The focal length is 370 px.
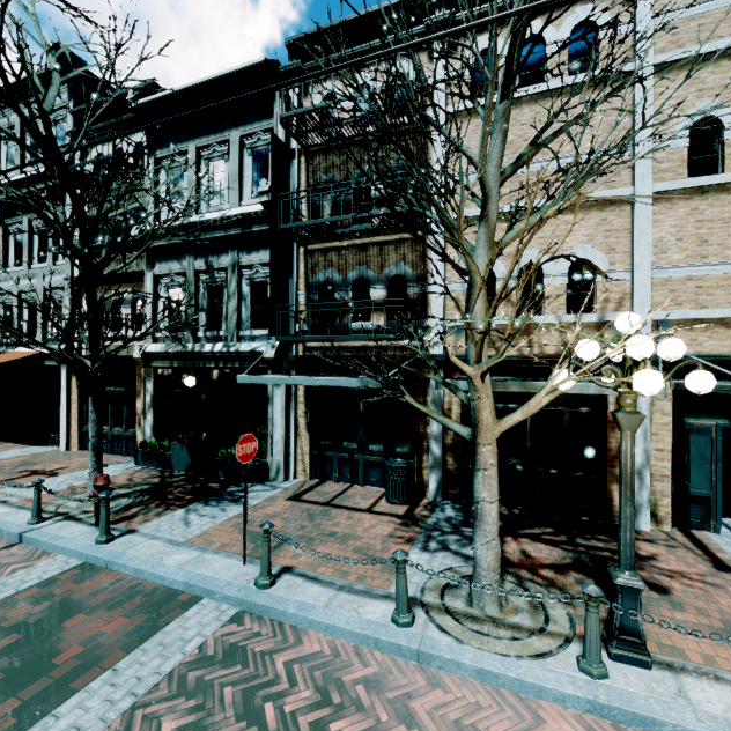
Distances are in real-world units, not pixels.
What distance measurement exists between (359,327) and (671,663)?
7.72 m

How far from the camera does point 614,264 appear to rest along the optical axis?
7528 mm

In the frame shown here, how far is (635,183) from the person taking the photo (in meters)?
7.28

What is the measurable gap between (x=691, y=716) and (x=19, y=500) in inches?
466

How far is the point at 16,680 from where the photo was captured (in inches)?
147

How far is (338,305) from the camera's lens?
9.78m

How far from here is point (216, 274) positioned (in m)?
11.0

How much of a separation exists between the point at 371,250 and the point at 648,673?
876 centimetres

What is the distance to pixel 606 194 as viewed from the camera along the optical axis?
7522mm

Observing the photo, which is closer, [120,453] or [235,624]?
[235,624]

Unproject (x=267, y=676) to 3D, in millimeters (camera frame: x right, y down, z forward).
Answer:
(-1014, 3227, 3839)

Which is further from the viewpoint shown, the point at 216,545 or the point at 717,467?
the point at 717,467

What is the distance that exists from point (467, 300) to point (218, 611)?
519 centimetres

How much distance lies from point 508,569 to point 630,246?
6.59 meters

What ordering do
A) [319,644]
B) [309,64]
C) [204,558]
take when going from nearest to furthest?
[319,644] < [204,558] < [309,64]

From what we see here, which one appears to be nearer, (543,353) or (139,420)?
(543,353)

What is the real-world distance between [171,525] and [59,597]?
2.08 meters

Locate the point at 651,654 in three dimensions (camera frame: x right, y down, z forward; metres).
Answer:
(3.11, 3.13, 4.00)

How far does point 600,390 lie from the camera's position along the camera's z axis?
5.05 meters

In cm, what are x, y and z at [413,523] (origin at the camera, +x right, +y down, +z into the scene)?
(96, 315, 738)

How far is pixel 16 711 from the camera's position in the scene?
341 cm

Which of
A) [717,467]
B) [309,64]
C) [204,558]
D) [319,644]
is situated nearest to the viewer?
[319,644]

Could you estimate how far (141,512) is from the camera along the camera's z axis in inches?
306
